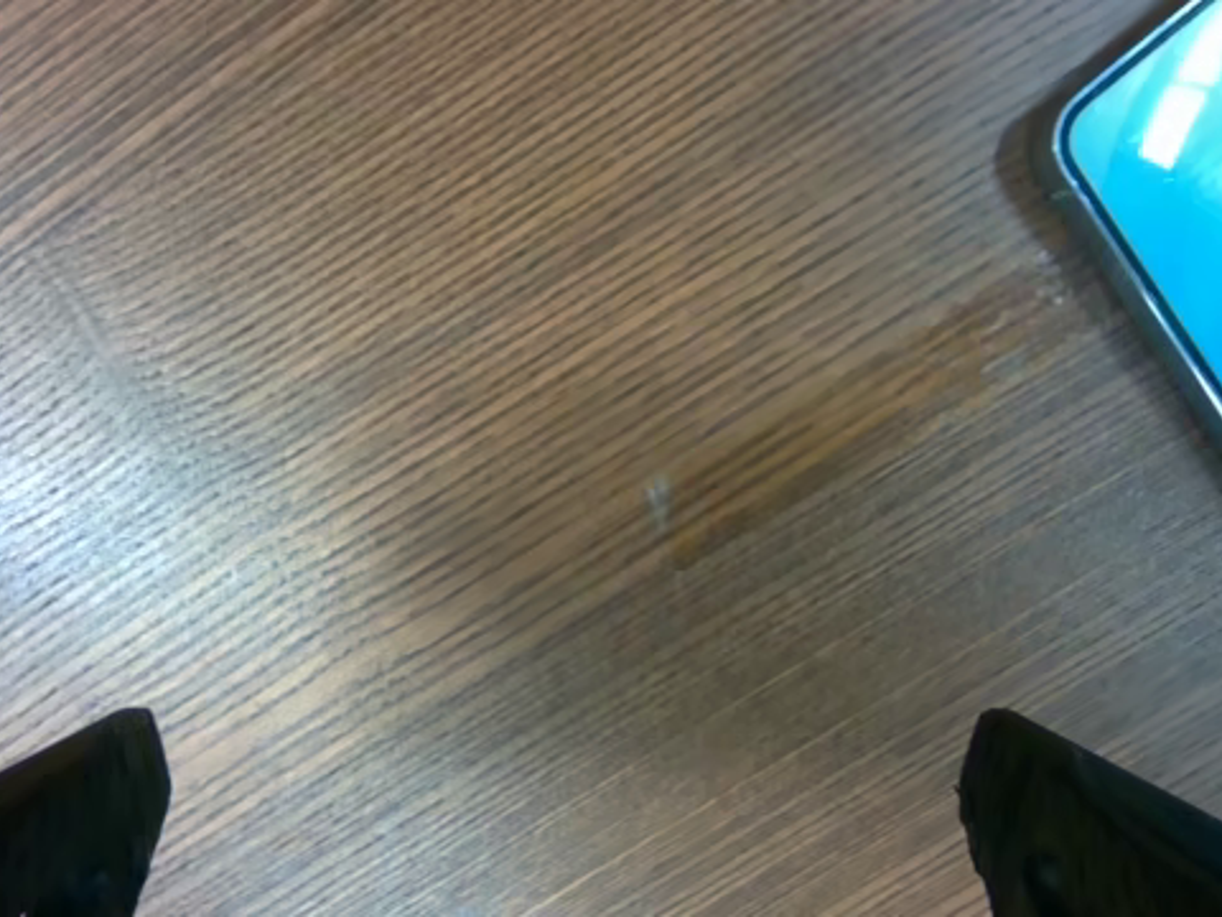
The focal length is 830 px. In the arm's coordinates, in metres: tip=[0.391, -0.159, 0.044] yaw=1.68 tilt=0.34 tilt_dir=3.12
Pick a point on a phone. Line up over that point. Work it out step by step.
Phone: pixel (1215, 143)
Spot straight below the gripper: (556, 613)
Error right in the picture: about 0.113 m
Error up in the picture: about 0.083 m
Picture right, in the arm's axes = (cos(yaw), sin(yaw)) = (cos(1.68), sin(1.68)) = (-0.109, 0.994)
Picture up, in the arm's axes = (-sin(yaw), cos(yaw)) = (-0.994, -0.109)
Move = error right * picture right + error up * picture up = 0.113 * (-0.109, 0.994) + 0.083 * (-0.994, -0.109) = (-0.095, 0.103) m
Goal = tip + move = (0.391, -0.159) + (-0.095, 0.103) = (0.296, -0.056) m
Distance to move = sqrt((-0.095)^2 + 0.103^2) = 0.140 m
Lined up to begin with (within 0.02 m)? 0.140 >= 0.02, so no
